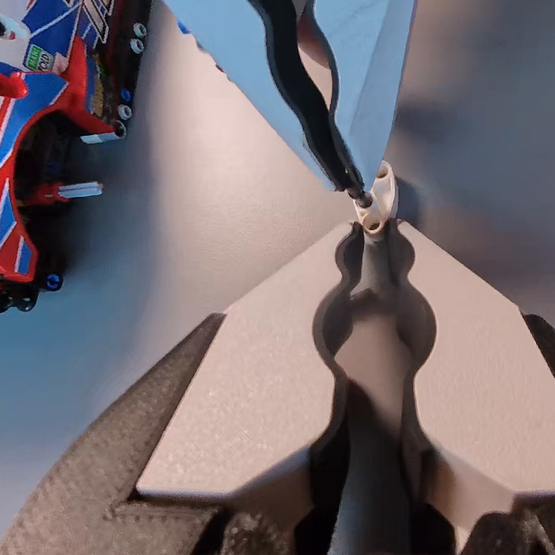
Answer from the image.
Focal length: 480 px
Looking at the spot at (69, 290) and the spot at (369, 5), the camera sits closer to the spot at (369, 5).
Along the camera's viewing axis, the spot at (125, 207) is 201 millimeters out.
Of the spot at (492, 341) and the spot at (102, 335), the more remote from the camera is the spot at (102, 335).
Between the spot at (539, 356) and the spot at (132, 164), the one that lies farther from the camera is the spot at (132, 164).
The distance from the spot at (102, 335) to the spot at (492, 341) is 145 millimeters.
